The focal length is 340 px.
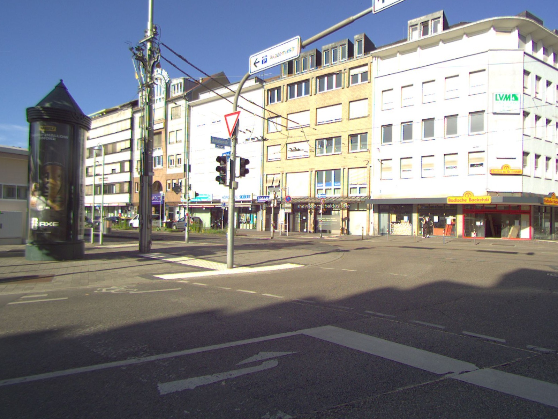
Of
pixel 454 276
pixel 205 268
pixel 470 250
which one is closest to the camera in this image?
pixel 454 276

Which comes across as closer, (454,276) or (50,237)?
(454,276)

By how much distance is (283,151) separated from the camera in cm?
3794

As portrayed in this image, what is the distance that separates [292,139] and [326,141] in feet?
13.8

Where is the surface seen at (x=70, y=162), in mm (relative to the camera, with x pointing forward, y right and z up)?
(10810, -6391, 1379)

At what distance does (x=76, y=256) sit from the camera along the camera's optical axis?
10465mm

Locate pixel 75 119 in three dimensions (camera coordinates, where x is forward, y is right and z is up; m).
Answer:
(10.91, -6.31, 2.66)

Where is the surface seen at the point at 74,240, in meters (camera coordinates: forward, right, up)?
(10.94, -6.37, -0.92)

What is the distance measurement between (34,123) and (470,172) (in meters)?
27.6

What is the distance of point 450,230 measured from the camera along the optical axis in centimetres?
2758

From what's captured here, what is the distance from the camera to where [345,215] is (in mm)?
33317

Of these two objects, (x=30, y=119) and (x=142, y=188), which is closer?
(x=30, y=119)

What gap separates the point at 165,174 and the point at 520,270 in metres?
47.4

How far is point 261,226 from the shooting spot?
39.7 meters

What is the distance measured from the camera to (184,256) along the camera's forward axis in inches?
446

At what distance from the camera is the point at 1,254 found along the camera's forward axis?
10378 mm

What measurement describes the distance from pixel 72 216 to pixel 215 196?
3367 cm

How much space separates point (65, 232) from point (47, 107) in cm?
358

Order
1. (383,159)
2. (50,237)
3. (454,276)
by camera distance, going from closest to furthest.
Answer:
(454,276) → (50,237) → (383,159)

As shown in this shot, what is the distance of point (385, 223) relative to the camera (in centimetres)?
3071

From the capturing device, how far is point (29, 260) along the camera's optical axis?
9479 mm

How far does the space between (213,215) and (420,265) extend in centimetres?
3783

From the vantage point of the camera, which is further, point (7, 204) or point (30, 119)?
point (7, 204)
